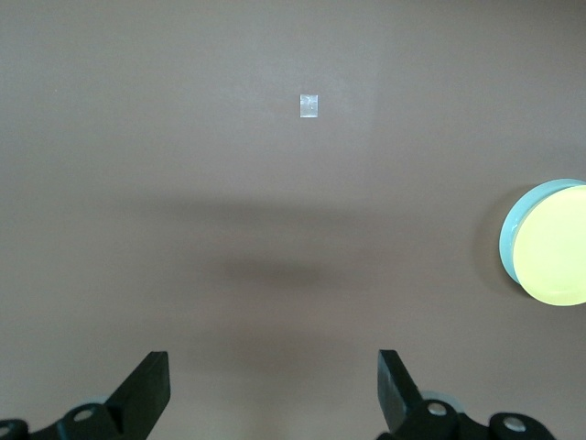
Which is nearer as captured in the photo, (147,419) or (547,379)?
(147,419)

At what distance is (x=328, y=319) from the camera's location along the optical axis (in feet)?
1.844

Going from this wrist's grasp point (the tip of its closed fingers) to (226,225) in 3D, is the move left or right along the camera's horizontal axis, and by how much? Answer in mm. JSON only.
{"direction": "left", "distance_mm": 91}

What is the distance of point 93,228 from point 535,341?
28.49 inches

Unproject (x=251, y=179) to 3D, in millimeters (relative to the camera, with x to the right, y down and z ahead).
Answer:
(-63, -64, 507)

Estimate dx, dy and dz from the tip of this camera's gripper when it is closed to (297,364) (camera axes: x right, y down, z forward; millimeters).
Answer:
(12, 167, 414)

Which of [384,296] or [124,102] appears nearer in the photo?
[124,102]

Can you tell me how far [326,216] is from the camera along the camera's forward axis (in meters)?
0.524

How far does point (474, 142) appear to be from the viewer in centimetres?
50.5

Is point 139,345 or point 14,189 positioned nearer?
point 14,189

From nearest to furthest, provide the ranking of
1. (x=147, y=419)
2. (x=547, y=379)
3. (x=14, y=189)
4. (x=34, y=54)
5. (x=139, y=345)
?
(x=147, y=419) < (x=34, y=54) < (x=14, y=189) < (x=139, y=345) < (x=547, y=379)

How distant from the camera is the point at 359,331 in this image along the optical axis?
56.8 centimetres

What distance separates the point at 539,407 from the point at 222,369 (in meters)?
0.553

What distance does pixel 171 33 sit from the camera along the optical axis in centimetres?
45.8

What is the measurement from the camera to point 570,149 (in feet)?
1.683

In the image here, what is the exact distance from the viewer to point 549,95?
49.3 cm

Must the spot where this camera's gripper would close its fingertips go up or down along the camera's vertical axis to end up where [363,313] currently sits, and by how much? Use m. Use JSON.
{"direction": "down", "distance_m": 0.080}

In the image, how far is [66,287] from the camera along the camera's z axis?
0.537m

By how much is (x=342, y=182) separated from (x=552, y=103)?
314mm

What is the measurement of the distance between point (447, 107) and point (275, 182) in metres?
0.262

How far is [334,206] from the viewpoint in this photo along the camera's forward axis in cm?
52.1

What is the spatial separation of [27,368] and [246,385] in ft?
1.157

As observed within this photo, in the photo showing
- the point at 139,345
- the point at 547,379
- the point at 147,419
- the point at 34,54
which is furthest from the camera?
the point at 547,379

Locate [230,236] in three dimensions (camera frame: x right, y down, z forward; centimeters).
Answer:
(-9.7, 1.9, 52.6)

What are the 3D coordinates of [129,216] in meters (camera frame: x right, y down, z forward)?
(-0.242, -0.010, 0.514)

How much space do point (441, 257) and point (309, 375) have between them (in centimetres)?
28.6

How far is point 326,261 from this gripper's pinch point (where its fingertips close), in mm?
381
